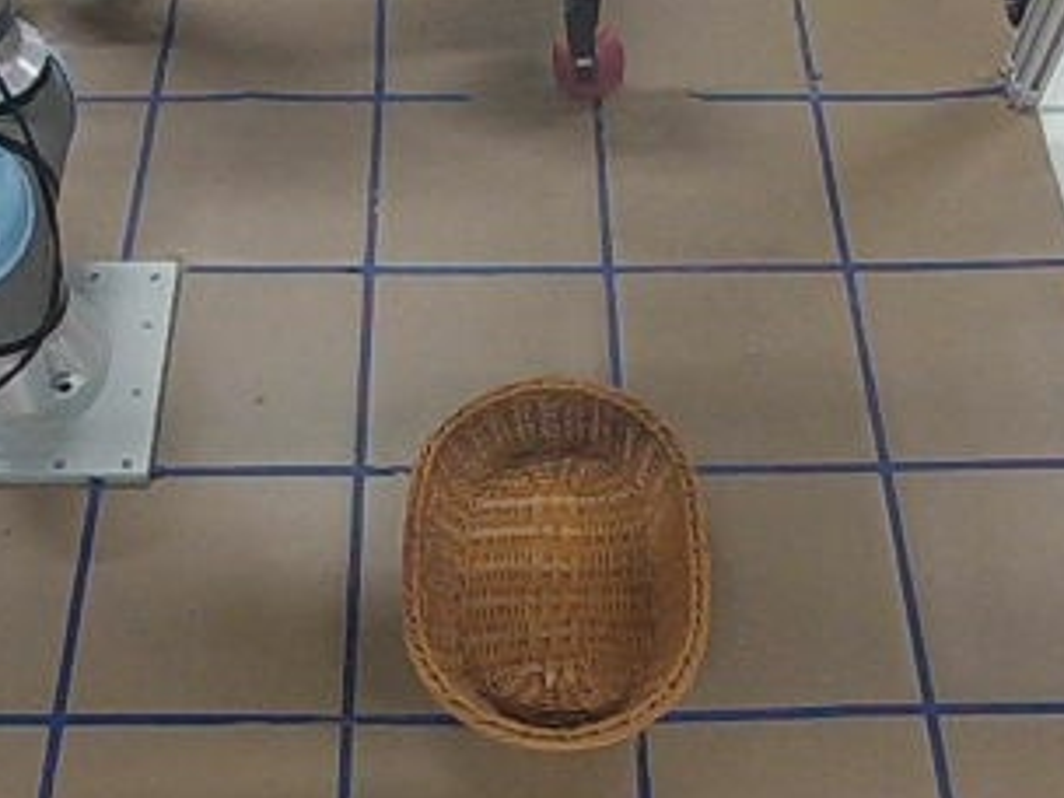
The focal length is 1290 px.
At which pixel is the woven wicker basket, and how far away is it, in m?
(558, 575), 1.106 m
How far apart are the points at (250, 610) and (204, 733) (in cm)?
11.5
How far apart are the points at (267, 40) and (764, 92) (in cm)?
56.2
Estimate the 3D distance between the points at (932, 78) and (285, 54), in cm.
72.4
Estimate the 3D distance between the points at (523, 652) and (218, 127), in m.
0.702
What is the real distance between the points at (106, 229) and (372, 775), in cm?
65.4
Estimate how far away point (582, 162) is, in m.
1.374
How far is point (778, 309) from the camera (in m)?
1.270
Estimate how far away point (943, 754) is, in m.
1.046
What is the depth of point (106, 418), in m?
1.196
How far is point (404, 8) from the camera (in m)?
1.496
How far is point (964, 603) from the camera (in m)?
1.110
